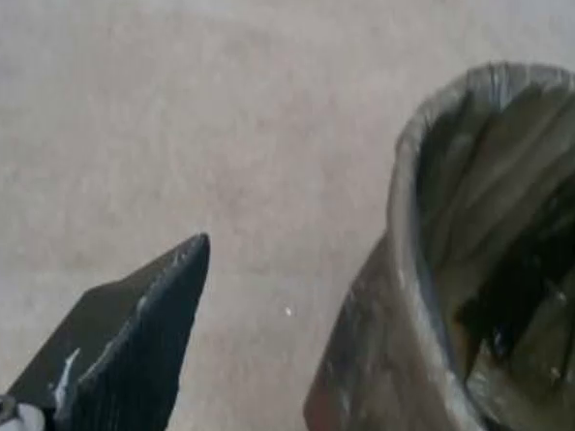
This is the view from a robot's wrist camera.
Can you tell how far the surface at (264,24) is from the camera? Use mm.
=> Its depth is about 701 mm.
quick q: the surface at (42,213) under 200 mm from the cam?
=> No
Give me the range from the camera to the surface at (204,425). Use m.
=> Maybe 0.391 m.
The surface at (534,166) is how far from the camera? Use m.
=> Estimated at 0.319 m.
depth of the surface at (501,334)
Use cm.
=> Around 39.8 cm.
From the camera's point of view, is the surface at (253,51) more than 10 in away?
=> Yes
